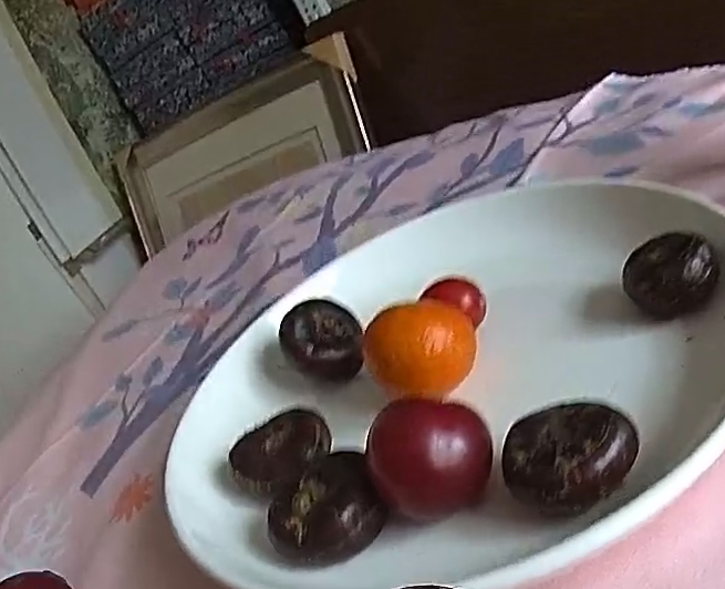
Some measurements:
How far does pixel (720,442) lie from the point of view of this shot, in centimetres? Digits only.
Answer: 15.6
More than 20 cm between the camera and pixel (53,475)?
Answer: yes
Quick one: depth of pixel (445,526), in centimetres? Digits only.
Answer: 21.2
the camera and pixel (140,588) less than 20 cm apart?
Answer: no
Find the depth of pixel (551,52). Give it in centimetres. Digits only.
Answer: 107.1
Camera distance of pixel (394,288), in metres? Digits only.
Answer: 0.364
